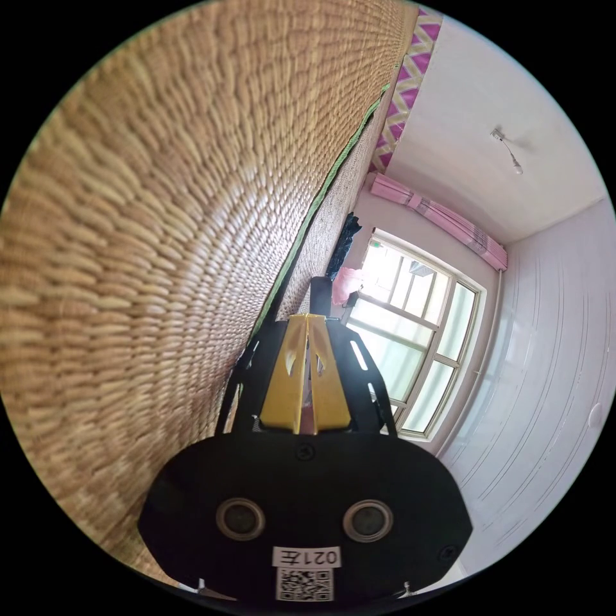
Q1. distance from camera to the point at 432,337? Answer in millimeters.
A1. 2025

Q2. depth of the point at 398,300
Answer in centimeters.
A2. 207.6

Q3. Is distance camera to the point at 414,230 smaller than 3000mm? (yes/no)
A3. Yes.

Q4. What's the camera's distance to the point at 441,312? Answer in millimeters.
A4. 2000

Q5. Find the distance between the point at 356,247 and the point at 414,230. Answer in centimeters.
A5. 80.1

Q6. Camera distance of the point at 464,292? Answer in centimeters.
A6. 202.8

